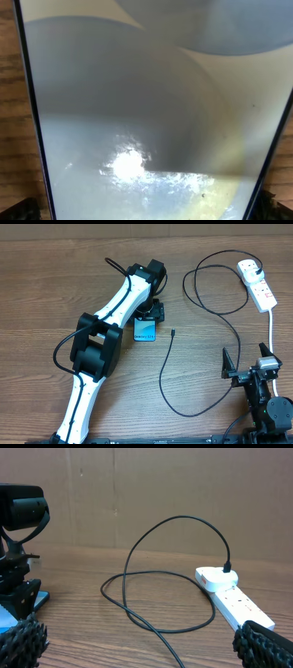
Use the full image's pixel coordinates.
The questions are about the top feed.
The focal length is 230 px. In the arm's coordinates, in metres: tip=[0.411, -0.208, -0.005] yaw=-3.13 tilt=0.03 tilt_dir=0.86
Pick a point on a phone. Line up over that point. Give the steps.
Phone: pixel (159, 106)
Going straight down, the gripper lands at: (137, 210)
Error right in the picture: about 0.007 m
Error up in the picture: about 0.047 m
Picture right, in the arm's axes = (cos(yaw), sin(yaw)) = (cos(-3.13), sin(-3.13)) = (-1.000, -0.012)
Picture up, in the arm's axes = (-sin(yaw), cos(yaw)) = (0.012, -1.000)
Move = error right * picture right + error up * picture up = 0.007 * (-1.000, -0.012) + 0.047 * (0.012, -1.000) = (-0.006, -0.047) m
New position = tip + move = (0.411, -0.208) + (-0.006, -0.047) = (0.405, -0.255) m
Distance to move = sqrt((-0.006)^2 + (-0.047)^2) = 0.047 m
Lined up to begin with (within 0.02 m)? 0.047 >= 0.02, so no
